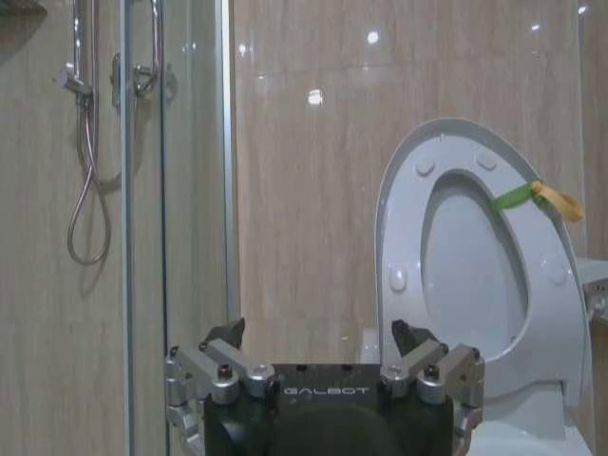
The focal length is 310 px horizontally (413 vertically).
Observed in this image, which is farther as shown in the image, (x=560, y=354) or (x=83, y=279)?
(x=83, y=279)

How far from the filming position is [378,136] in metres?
0.985

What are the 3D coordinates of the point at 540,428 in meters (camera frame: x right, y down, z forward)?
(0.458, 0.292, 0.592)

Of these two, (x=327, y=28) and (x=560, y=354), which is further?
(x=327, y=28)

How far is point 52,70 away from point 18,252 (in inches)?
19.58

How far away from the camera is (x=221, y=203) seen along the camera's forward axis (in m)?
0.977

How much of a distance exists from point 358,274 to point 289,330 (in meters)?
0.264

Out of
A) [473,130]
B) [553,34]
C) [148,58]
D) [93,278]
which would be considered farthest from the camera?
[93,278]

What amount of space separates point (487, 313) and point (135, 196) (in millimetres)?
756

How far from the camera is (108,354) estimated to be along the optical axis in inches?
40.43

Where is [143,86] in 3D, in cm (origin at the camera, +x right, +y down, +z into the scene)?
(-34.2, -22.6, 64.4)

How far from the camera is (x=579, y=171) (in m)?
0.922

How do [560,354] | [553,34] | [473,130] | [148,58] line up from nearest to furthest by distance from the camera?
1. [560,354]
2. [148,58]
3. [473,130]
4. [553,34]

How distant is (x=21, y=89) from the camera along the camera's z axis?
1103 mm

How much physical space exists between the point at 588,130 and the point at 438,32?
0.491 m

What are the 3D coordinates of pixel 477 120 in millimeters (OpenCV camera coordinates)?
(535, -257, 951)

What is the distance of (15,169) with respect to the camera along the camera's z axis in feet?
3.564

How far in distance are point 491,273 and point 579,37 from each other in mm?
707

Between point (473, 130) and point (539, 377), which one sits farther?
point (473, 130)

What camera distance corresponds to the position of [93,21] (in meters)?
1.068

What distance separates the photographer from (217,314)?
36.56 inches

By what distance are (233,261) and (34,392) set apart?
746 millimetres

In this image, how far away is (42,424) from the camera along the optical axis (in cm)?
100.5
